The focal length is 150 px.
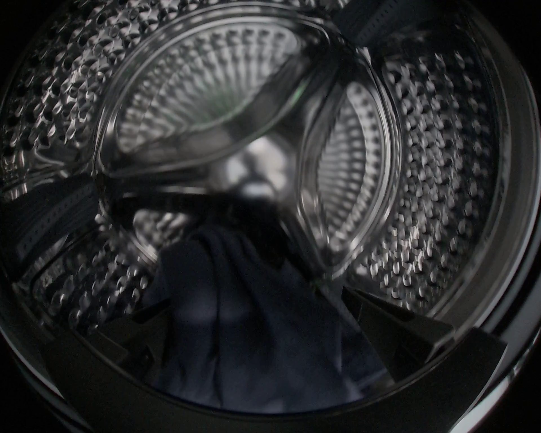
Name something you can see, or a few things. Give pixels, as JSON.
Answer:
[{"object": "drum", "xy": [445, 169]}, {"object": "navy garment", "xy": [248, 344]}]

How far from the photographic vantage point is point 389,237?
217 mm

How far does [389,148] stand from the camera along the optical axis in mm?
201

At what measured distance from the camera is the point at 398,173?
0.204 metres

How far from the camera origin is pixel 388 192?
8.80 inches

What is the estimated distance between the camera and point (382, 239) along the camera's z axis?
0.742 ft

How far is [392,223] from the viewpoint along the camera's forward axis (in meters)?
0.217

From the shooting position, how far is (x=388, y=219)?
225 millimetres
